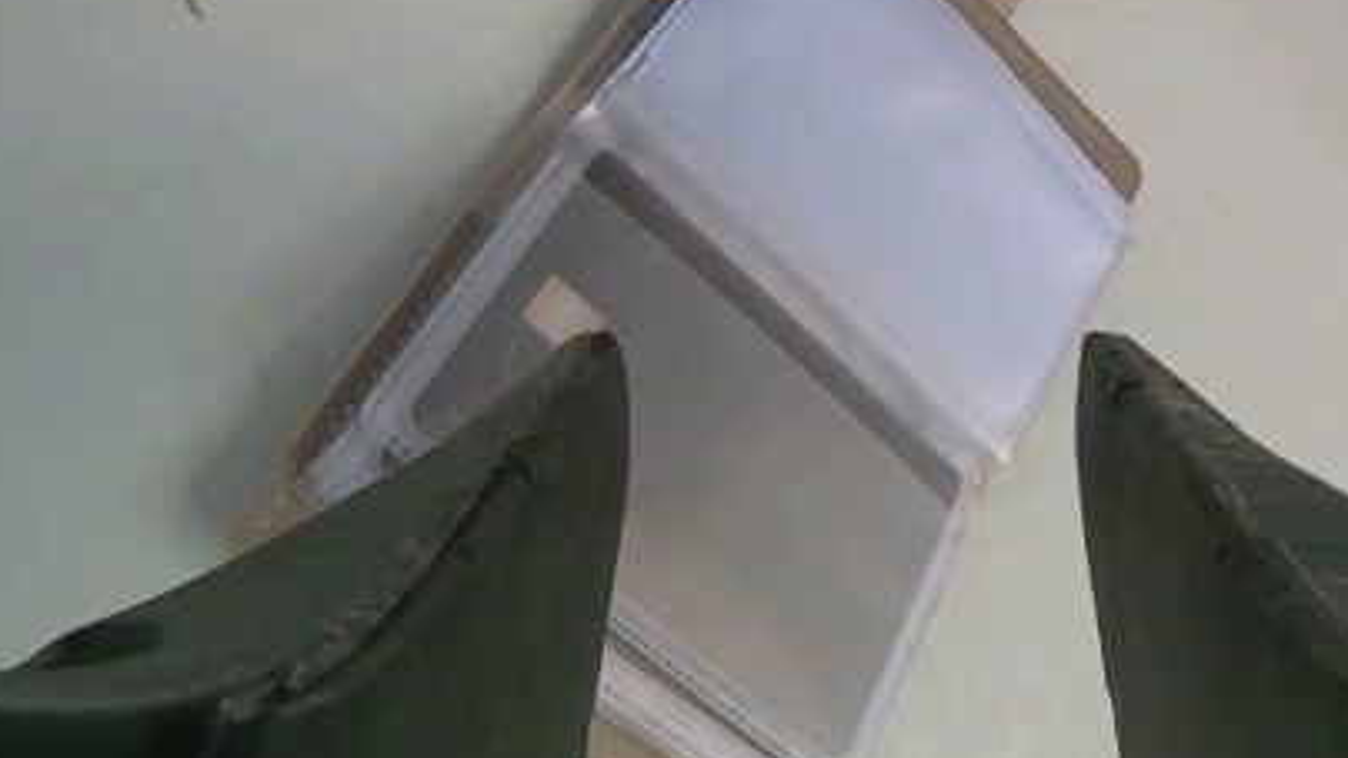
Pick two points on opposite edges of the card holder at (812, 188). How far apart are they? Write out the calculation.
Actual size ≈ 10.0 cm
Opposite edges: (543, 109), (1015, 435)
Size in the image = √((1015 - 543)² + (435 - 109)²) = 574 px
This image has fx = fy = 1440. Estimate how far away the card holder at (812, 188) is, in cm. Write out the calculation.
Distance = focal length · actual size / size in the image = 1440 · 10.0 / 574 = 25.1 cm
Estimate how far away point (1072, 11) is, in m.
0.31
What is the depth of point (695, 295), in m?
0.22
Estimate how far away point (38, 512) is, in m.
0.17
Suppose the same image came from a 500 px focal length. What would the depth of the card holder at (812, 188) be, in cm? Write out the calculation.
Distance = focal length · actual size / size in the image = 500 · 10.0 / 574 = 8.7 cm
